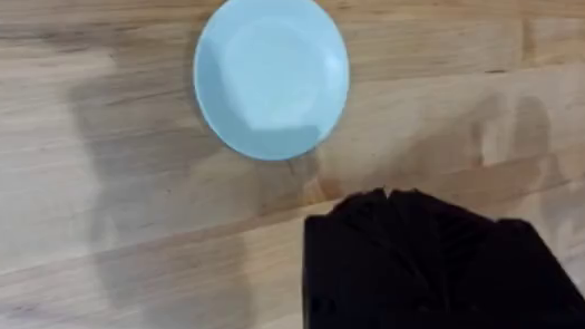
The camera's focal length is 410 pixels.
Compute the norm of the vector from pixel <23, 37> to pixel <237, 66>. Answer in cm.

About 11.9 centimetres

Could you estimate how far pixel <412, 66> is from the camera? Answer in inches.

About 13.3 inches

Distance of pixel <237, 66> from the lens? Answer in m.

About 0.269 metres

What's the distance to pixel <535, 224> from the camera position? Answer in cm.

About 46.1 centimetres

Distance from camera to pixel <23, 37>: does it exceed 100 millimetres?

Yes

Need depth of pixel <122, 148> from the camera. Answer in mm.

About 251 millimetres

